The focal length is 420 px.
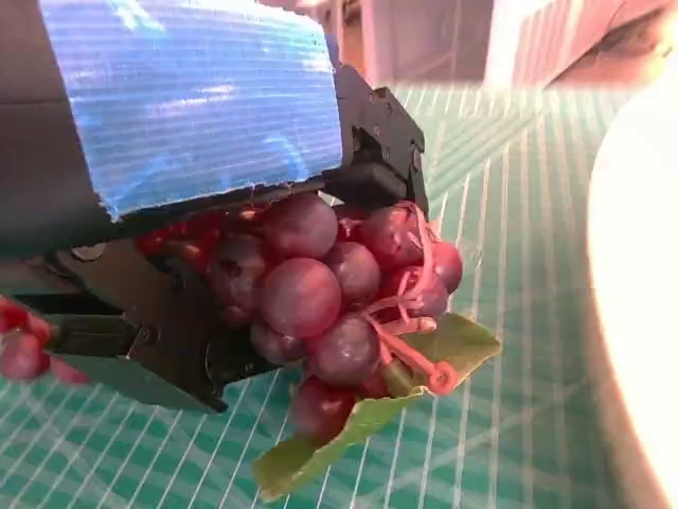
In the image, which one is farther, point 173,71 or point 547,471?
point 547,471

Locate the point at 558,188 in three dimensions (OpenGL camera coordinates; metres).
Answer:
(0.119, 0.037, -0.222)

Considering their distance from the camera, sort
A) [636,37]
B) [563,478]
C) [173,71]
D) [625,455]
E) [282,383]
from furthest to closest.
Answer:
[636,37], [282,383], [563,478], [625,455], [173,71]

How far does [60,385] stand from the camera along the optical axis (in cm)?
16.4

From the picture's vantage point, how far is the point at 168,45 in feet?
0.176

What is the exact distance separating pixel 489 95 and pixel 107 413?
0.316m

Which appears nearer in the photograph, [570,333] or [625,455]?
[625,455]

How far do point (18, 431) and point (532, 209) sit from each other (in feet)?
0.794

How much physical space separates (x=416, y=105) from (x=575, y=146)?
0.116 m

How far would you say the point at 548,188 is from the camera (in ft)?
0.733

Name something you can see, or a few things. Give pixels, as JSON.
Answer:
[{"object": "grapes", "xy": [329, 298]}, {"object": "green leaf", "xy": [360, 419]}]

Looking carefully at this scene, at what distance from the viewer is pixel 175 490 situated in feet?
0.428

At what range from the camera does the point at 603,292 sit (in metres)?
0.094

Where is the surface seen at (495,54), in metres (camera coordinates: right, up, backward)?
(0.626, 0.803, -1.636)

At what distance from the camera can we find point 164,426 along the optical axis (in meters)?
0.146

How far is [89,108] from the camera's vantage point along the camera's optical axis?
4.8cm

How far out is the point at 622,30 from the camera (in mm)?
2076

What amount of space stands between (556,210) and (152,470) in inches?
8.25
